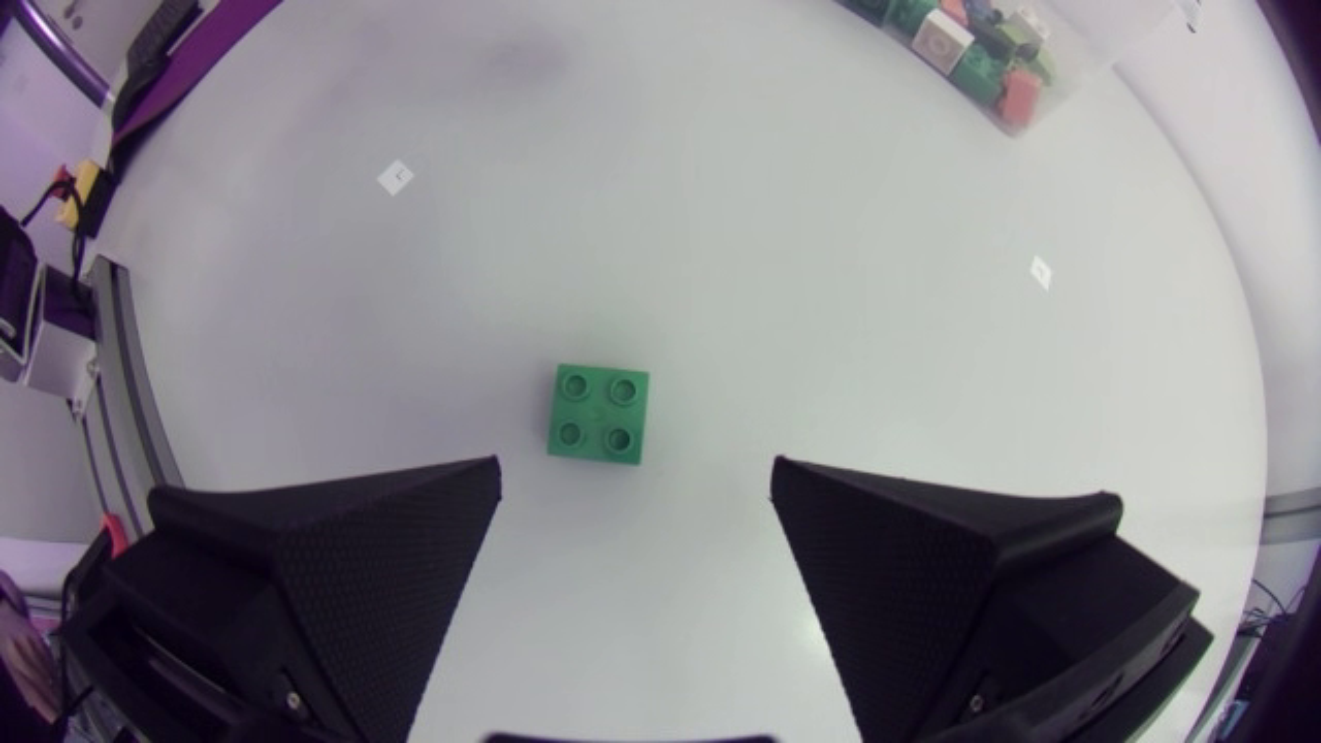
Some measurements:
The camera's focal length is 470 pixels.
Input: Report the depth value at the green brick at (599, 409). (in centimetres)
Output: 15.5 centimetres.
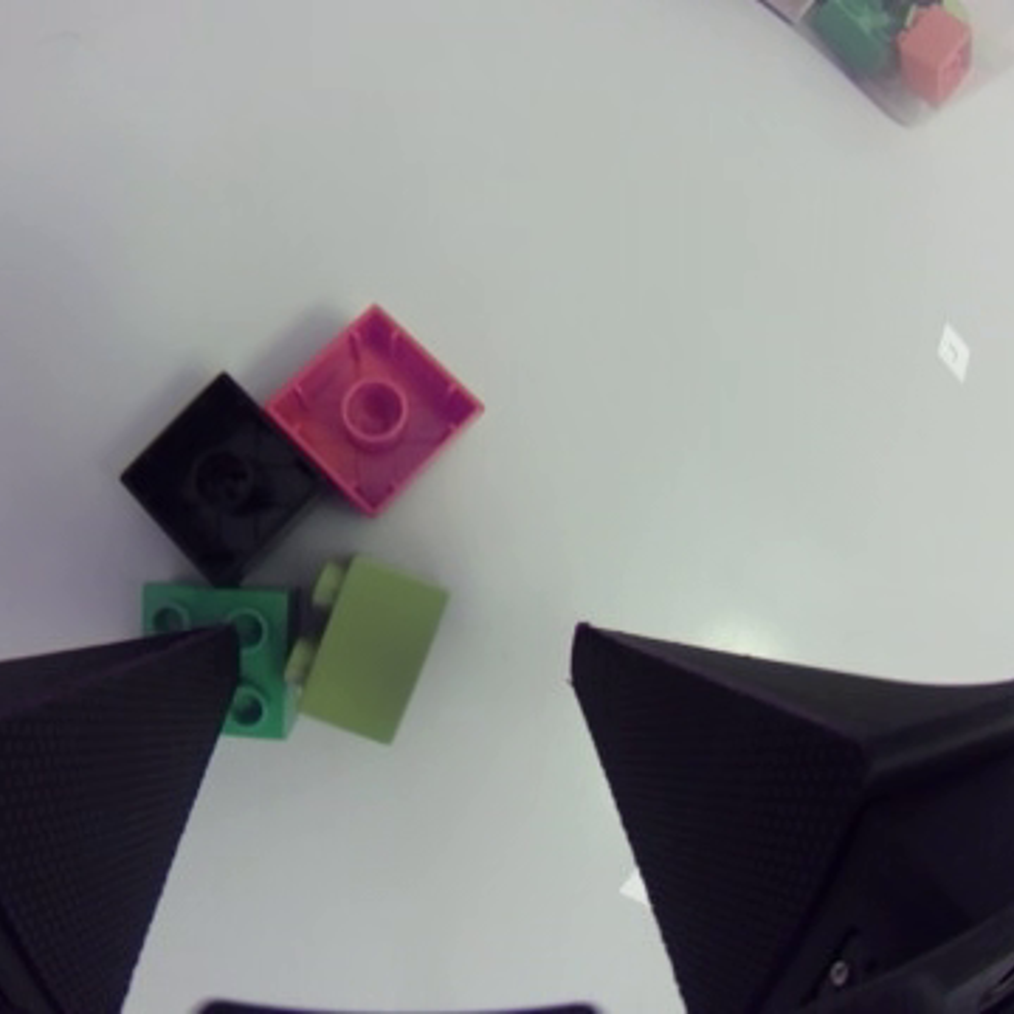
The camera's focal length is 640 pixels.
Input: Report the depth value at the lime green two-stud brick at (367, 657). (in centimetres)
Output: 11.2 centimetres.
